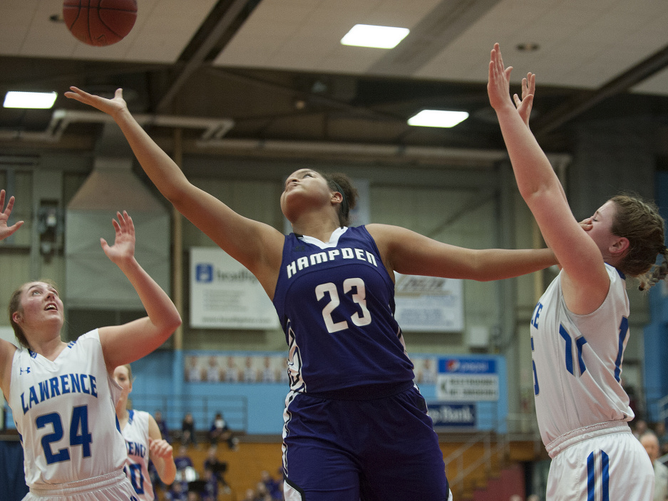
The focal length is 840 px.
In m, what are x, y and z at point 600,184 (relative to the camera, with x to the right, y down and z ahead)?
(7.01, -1.72, 22.02)

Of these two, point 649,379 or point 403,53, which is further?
point 649,379

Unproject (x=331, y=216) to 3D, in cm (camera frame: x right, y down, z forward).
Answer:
(-1, -14, 353)

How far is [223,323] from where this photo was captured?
21.7m

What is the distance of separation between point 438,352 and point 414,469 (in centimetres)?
1998

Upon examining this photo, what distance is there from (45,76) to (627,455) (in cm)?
1722

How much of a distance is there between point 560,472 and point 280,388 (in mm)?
18781

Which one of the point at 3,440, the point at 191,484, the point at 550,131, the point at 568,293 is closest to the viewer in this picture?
the point at 568,293

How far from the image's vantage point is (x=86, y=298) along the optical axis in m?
20.2

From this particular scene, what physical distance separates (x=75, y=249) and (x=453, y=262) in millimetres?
18229

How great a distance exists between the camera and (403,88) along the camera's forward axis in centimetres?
2070

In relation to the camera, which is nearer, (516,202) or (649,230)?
(649,230)

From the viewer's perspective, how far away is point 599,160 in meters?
22.3

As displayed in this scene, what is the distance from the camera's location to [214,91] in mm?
20498

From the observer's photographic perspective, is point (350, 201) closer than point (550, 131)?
Yes

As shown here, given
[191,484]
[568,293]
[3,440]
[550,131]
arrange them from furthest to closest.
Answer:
1. [550,131]
2. [191,484]
3. [3,440]
4. [568,293]

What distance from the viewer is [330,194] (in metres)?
3.56

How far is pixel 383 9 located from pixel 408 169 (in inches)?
360

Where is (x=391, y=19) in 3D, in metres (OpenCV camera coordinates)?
(1.04, -4.17, 15.13)

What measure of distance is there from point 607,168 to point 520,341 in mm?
5181

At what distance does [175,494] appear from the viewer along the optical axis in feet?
54.1

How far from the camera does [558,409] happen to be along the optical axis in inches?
127

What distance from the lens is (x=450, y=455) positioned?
21096mm
